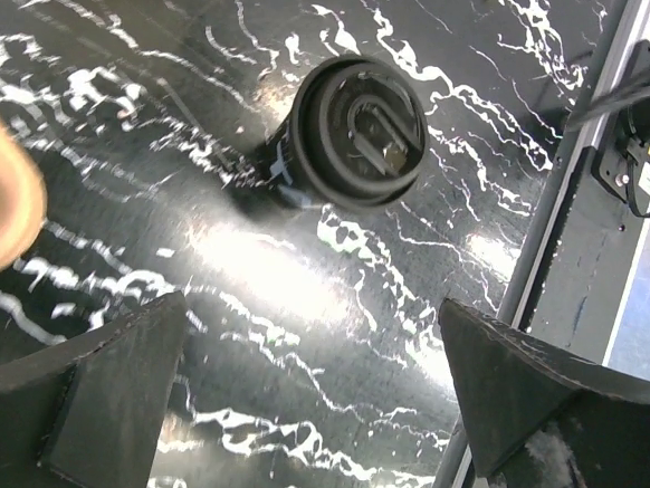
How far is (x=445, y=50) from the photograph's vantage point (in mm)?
403

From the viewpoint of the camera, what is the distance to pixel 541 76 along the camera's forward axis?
0.46 metres

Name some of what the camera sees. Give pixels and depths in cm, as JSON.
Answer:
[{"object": "metal frame rail", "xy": [588, 203], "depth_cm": 47.8}]

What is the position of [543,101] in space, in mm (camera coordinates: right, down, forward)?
(229, -150, 459)

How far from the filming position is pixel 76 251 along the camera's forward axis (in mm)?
267

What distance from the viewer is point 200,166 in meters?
0.30

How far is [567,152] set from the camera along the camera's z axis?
1.555 ft

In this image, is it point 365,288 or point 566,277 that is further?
point 566,277

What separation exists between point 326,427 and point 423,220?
19.0 centimetres

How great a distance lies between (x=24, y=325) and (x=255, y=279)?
14.4cm

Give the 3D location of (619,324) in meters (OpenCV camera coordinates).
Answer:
(0.333, 0.091, 0.490)

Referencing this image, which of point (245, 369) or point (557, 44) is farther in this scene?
point (557, 44)

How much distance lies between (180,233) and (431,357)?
0.23m

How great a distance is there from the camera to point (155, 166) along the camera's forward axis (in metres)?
0.29

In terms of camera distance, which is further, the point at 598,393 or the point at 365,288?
the point at 365,288

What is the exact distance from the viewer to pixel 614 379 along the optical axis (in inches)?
3.22

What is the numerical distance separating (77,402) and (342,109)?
18.9 cm

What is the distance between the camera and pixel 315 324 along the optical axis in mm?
334
